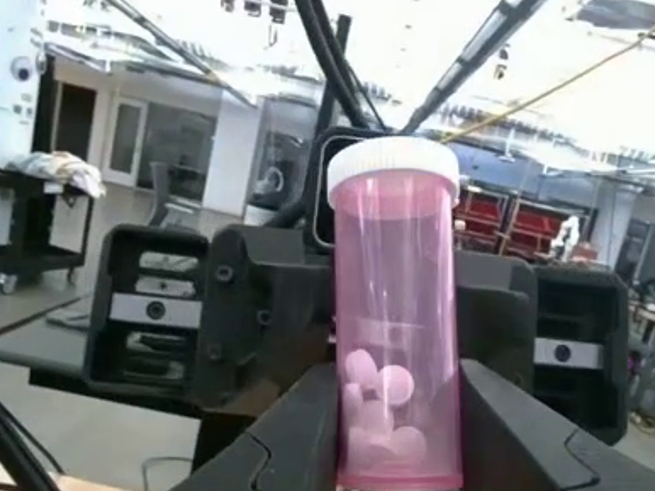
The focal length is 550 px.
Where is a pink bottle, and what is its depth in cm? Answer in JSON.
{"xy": [391, 172], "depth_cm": 10.3}
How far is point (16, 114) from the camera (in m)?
3.99
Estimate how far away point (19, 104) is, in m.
3.99
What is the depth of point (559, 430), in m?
0.07
